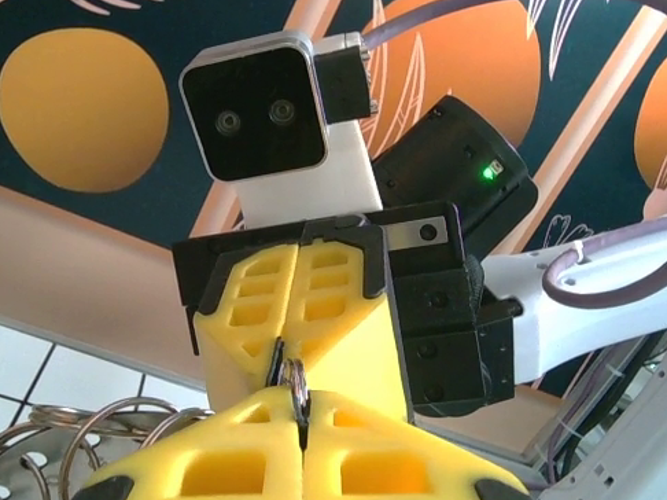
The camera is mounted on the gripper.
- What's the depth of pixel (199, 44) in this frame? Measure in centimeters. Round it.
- Pixel (199, 44) sits about 54 cm away.
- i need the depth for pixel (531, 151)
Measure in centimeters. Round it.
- Roughly 66 cm from the viewpoint.
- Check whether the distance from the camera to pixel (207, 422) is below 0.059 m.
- no
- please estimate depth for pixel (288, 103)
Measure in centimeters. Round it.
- The depth is 18 cm.
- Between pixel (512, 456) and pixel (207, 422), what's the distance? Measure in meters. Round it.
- Just about 0.86 m.
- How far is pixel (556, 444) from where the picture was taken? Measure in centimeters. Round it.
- 83 cm from the camera.
